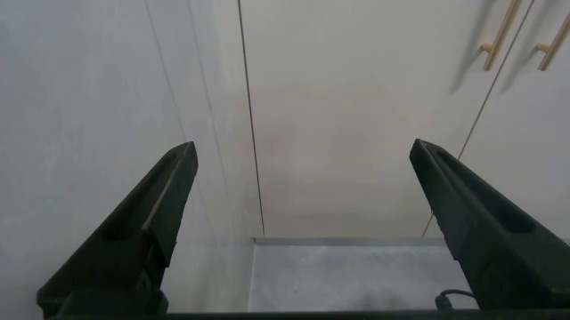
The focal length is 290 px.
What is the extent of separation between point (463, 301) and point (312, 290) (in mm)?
389

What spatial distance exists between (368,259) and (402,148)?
38.9cm

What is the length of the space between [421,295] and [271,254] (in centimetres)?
40.8

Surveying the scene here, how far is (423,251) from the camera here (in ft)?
2.722

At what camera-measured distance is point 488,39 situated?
409 mm

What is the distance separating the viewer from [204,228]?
380mm

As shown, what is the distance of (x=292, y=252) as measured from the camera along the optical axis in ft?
2.697

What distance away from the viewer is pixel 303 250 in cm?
82.7

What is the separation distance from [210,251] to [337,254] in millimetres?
503

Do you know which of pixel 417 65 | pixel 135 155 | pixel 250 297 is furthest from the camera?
pixel 250 297

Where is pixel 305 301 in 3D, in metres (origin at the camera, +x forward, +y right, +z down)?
(0.728, 0.055, 0.348)

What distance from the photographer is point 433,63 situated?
443 mm

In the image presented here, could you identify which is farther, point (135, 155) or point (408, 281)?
point (408, 281)

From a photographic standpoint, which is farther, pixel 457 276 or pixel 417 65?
pixel 457 276

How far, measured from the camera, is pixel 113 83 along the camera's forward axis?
0.186 metres

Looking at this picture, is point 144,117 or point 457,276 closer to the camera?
point 144,117

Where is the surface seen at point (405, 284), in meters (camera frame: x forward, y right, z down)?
(0.764, 0.322, 0.319)

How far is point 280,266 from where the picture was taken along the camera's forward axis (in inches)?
31.20

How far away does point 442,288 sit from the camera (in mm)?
759

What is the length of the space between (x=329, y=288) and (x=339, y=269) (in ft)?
0.199

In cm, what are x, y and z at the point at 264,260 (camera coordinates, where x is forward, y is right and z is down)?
(80.7, -5.6, 26.8)

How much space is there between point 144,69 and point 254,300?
0.655m

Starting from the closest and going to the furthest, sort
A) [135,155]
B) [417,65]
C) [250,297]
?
[135,155]
[417,65]
[250,297]
